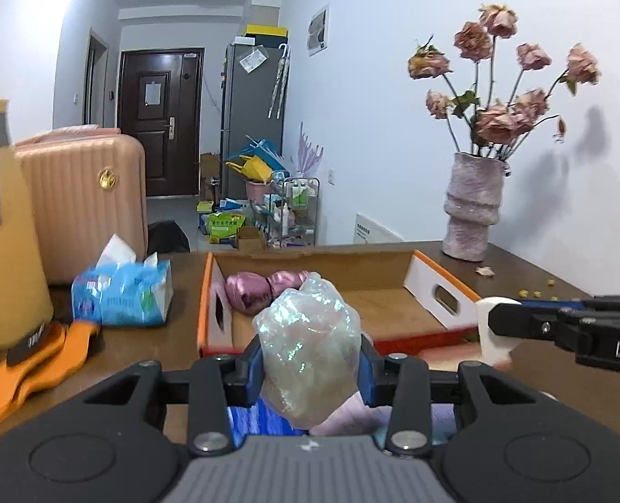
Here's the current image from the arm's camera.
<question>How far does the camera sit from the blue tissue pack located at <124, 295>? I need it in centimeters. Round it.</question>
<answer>38 centimeters, roughly.</answer>
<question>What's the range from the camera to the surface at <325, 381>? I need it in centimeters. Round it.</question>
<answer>Roughly 13 centimeters.</answer>
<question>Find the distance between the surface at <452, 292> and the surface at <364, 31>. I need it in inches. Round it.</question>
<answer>Roughly 62 inches in a straight line.</answer>
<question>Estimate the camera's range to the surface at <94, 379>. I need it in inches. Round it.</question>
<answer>12 inches.</answer>
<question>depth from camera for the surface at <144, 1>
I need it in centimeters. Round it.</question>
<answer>Somewhere near 298 centimeters.</answer>
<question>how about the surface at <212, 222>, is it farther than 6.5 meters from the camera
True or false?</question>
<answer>False.</answer>
